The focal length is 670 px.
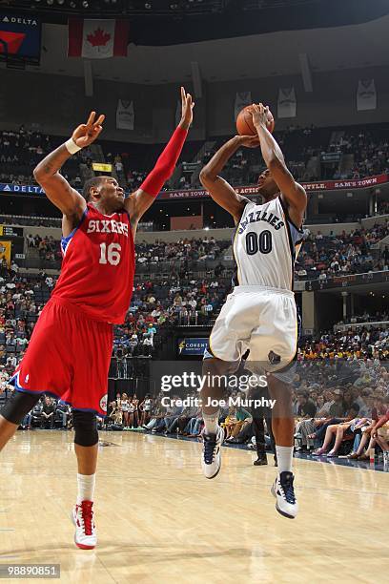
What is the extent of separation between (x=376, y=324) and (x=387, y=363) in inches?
457

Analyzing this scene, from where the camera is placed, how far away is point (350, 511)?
18.2 feet

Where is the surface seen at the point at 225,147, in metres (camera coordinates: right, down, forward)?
(0.21, -0.99, 4.64)

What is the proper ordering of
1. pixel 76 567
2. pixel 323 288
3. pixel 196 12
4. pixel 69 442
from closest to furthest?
1. pixel 76 567
2. pixel 69 442
3. pixel 323 288
4. pixel 196 12

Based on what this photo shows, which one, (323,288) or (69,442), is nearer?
(69,442)

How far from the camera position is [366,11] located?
30062 mm

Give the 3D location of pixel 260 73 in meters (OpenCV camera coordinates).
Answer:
(3.71, -12.20, 37.78)

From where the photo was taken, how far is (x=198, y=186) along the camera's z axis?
35656mm

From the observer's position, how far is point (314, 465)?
387 inches

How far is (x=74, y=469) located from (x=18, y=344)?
1340 cm

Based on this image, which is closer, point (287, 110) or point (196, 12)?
point (196, 12)

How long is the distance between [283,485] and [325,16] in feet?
99.1

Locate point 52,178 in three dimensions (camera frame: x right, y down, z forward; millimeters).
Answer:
(-806, -643, 3842)

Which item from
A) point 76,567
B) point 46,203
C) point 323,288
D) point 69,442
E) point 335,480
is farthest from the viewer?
point 46,203

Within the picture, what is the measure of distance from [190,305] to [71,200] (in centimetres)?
2222

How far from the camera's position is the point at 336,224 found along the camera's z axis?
31.9 metres

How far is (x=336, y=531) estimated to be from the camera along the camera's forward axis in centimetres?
452

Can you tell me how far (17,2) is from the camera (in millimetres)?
30922

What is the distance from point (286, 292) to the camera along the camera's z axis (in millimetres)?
4398

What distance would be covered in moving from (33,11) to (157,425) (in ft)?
73.5

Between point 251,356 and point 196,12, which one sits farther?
point 196,12

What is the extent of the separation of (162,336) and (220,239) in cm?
1165

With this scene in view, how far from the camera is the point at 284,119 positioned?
3866 centimetres
